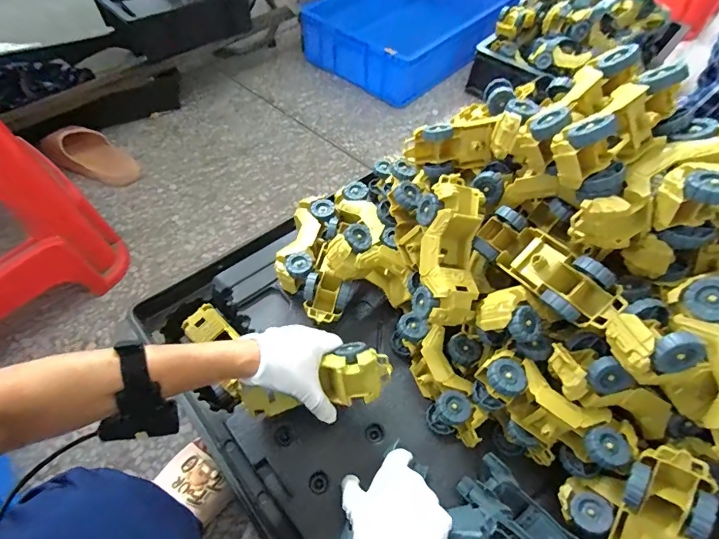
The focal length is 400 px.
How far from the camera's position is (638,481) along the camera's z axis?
1.191 ft

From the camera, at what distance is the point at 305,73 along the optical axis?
3.895 ft

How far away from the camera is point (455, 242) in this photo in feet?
1.614

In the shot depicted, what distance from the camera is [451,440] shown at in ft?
1.604

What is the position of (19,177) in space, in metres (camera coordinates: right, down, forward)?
(-0.551, -0.147, 0.625)

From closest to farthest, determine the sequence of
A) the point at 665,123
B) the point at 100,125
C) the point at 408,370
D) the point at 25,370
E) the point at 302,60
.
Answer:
the point at 25,370 → the point at 665,123 → the point at 408,370 → the point at 100,125 → the point at 302,60

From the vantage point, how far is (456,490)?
455mm

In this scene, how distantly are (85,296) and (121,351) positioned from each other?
0.512 metres

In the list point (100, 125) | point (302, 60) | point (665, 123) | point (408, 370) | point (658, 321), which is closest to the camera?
point (658, 321)

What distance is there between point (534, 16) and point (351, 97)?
518mm

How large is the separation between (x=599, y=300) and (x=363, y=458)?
32.1cm

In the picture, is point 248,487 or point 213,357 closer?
point 213,357

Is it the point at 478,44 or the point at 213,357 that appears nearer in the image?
the point at 213,357

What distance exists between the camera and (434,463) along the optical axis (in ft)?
1.558

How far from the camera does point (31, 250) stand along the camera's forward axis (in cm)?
61.2

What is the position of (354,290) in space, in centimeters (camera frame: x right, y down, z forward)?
(-0.9, 3.5, 61.8)

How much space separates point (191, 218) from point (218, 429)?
1.681ft

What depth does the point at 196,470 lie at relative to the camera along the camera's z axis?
513 mm

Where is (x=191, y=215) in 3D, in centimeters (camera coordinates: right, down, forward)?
(-37.3, -11.8, 86.7)

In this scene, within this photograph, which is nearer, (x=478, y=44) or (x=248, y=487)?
(x=248, y=487)

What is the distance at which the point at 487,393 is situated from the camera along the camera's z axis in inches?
18.11

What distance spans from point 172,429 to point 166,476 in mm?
173

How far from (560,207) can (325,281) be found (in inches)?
12.44
